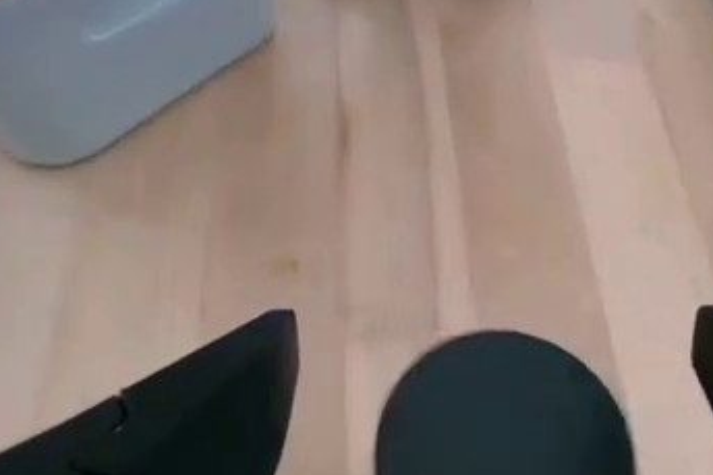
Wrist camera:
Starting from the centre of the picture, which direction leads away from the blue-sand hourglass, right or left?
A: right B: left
B: left
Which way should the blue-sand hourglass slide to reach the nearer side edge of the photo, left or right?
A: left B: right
B: right
